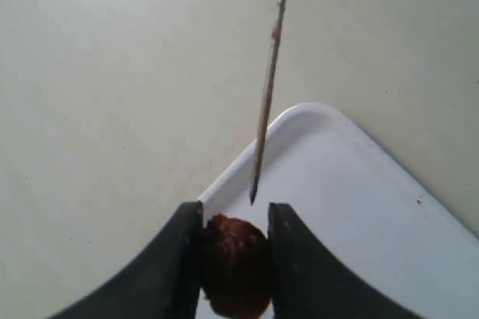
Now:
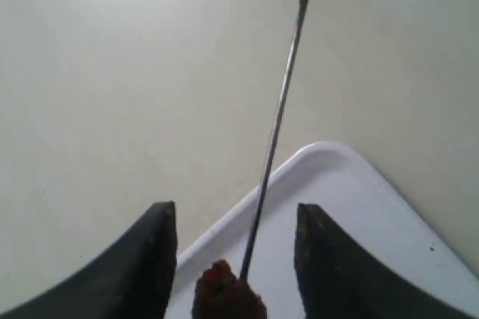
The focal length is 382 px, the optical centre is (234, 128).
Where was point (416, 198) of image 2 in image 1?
[403, 155]
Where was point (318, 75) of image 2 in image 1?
[298, 34]
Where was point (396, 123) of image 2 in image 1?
[381, 78]
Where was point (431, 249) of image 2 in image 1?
[418, 202]
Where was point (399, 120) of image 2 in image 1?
[384, 76]
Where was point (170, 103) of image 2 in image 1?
[146, 74]
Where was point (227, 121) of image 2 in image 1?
[206, 89]
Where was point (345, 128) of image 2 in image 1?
[328, 88]
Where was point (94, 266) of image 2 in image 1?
on the gripper
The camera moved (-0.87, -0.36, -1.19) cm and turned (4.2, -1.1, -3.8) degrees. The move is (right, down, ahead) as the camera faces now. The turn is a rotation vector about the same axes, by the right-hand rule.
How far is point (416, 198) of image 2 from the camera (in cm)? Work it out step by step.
In image 1: (403, 155)
Lens distortion: small
Without the rotation = (403, 155) rotated by (-4.2, 1.1, 3.8) degrees = (410, 195)
Disparity in x = 410 − 416 = -6 px, too small to triangulate
Depth by eye ≈ 24.0 cm
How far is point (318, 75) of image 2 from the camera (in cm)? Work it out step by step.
In image 1: (298, 34)
Lens distortion: small
Without the rotation = (298, 34) rotated by (-4.2, 1.1, 3.8) degrees = (310, 68)
Disparity in x = 310 − 318 = -8 px, too small to triangulate
Depth by eye ≈ 27.4 cm
